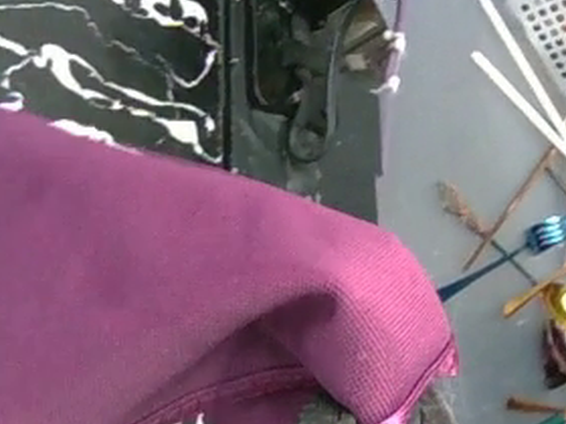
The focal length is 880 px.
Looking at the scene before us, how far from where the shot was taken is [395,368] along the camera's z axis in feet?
0.41

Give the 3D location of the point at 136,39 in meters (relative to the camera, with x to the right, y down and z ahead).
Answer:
(-0.077, -0.092, 0.496)

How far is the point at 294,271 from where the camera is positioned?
136mm

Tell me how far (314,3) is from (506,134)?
24.4cm

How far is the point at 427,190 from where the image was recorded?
634 mm

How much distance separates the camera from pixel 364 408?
0.404 ft

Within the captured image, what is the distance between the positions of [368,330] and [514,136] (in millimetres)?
642

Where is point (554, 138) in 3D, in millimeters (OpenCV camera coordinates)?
(242, -66, 762)

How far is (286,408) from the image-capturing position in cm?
14.7

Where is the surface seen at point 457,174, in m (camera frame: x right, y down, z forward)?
(0.135, -0.029, 0.667)

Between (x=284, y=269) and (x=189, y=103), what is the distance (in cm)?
37.9

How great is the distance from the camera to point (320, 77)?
57.4cm

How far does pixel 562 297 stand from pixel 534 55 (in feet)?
0.73

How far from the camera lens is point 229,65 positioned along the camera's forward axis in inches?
21.09

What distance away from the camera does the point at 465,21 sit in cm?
73.5

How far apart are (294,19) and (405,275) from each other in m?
0.46

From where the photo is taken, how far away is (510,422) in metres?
0.62
